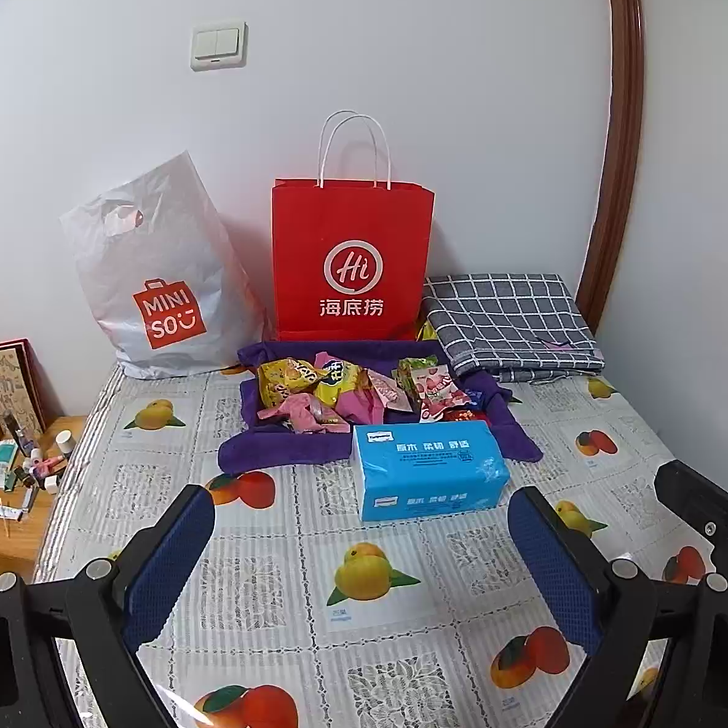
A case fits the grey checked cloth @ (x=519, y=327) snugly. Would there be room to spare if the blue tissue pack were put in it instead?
yes
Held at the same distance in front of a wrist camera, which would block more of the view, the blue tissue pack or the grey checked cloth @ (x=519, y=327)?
the grey checked cloth
